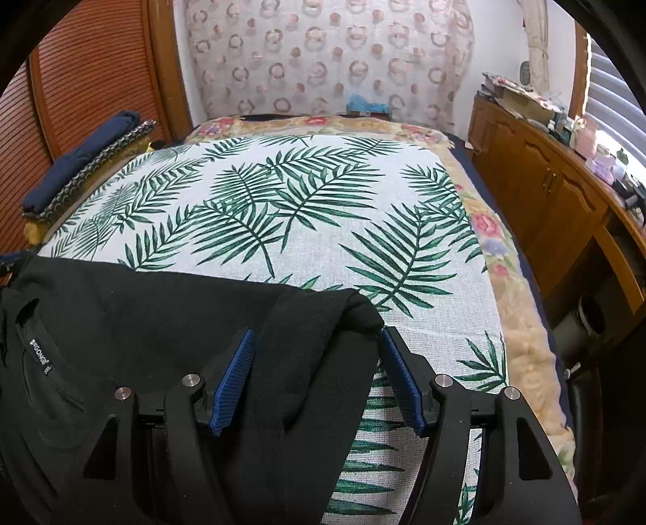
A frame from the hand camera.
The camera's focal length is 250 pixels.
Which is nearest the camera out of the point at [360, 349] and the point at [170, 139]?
The point at [360, 349].
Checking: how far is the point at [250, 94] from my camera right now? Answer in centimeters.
167.2 cm.
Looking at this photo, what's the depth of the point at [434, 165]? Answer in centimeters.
25.3 cm.
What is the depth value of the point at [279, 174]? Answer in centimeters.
24.5 cm.
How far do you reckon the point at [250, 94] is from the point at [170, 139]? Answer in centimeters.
94.9 cm.
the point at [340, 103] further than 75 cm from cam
Yep.
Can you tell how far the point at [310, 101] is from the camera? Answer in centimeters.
168.4 cm.
